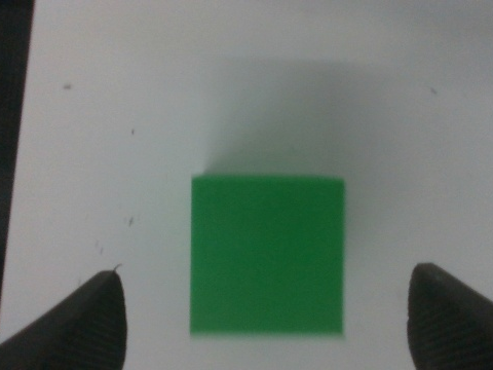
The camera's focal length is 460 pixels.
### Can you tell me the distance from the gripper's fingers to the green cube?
roughly 32mm

